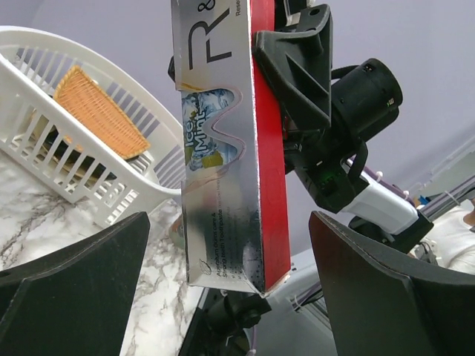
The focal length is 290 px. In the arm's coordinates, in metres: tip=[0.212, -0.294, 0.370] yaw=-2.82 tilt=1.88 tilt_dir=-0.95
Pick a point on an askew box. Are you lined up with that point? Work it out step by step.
Askew box: at (233, 194)
Going straight down, the gripper lands at: (227, 218)
Gap right in the image ~ -0.011 m, after correcting for the viewing angle (in raw pixels, the point is right of the landing spot)
Gap up in the image ~ -0.010 m, after correcting for the viewing angle (in raw pixels, the point is above the landing spot)
Image right, in the arm's axes = (cos(yaw), sin(yaw)) = (cos(-2.82), sin(-2.82)) = (-0.949, -0.316)
Image up, in the arm's axes = (-sin(yaw), cos(yaw)) = (0.316, -0.949)
Move = gap right * image right + gap up * image up = -0.011 * (-0.949, -0.316) + (-0.010) * (0.316, -0.949) = (0.007, 0.013) m
Target = tip + move = (0.212, -0.294) + (0.007, 0.013) = (0.219, -0.281) m
Length of the move = sqrt(0.007**2 + 0.013**2) = 0.015 m
Lined up (within 0.02 m)? 0.015 < 0.02, so yes
